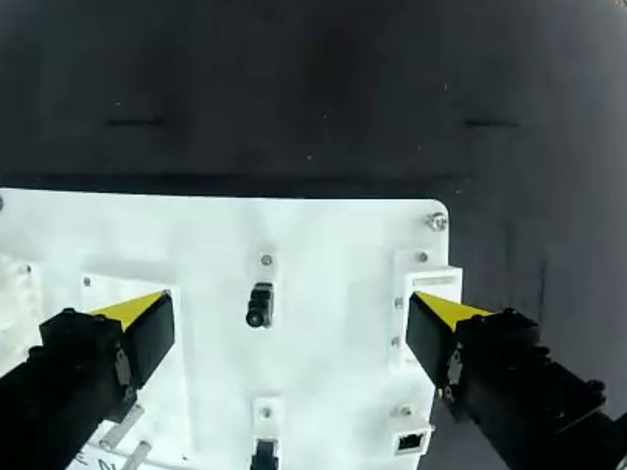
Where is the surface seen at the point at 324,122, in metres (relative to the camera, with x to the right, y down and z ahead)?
(0.006, -0.059, 0.167)

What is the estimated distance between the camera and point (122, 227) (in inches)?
6.08

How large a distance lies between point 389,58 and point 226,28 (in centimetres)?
9.9

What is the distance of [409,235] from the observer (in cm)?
16.2

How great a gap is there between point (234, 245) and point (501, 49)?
0.699 ft

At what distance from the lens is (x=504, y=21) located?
172 millimetres

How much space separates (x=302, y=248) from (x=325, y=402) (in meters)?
0.087

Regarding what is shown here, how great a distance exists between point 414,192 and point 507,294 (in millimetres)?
92

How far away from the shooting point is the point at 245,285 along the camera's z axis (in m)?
0.159

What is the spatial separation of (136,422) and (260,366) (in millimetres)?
90

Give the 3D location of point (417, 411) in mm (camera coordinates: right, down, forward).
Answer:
(60, 106, 167)

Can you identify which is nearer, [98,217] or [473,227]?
[98,217]

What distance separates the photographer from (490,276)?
0.579 ft

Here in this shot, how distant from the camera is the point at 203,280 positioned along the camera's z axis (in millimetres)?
158

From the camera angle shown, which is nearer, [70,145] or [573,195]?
[70,145]

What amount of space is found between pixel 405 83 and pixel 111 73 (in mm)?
180

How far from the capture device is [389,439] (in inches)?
6.12

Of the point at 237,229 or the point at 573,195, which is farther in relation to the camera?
the point at 573,195

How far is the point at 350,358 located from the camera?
0.164 m

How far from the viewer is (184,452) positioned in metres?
0.157

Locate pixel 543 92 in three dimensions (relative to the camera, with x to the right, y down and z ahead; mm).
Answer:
(166, -93, 175)
